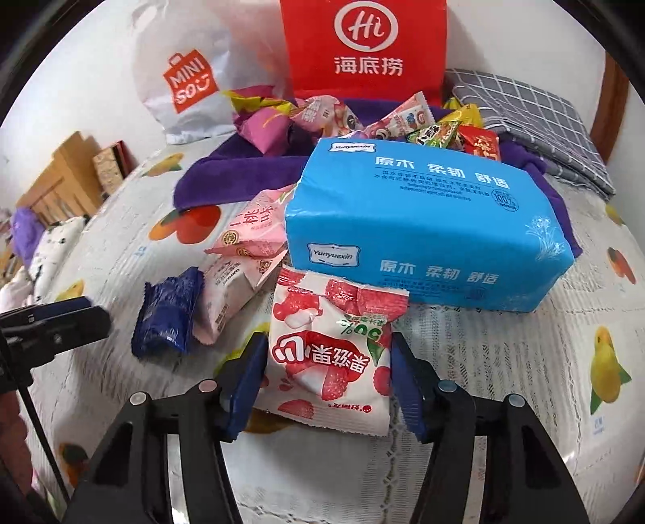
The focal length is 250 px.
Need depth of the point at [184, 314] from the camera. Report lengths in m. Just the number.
0.111
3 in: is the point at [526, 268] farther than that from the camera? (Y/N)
Y
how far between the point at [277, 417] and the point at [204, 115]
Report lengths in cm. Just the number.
41.6
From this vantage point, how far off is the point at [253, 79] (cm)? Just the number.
27.3
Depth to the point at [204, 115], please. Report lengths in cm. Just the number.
30.1
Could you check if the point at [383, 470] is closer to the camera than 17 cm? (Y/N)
Y
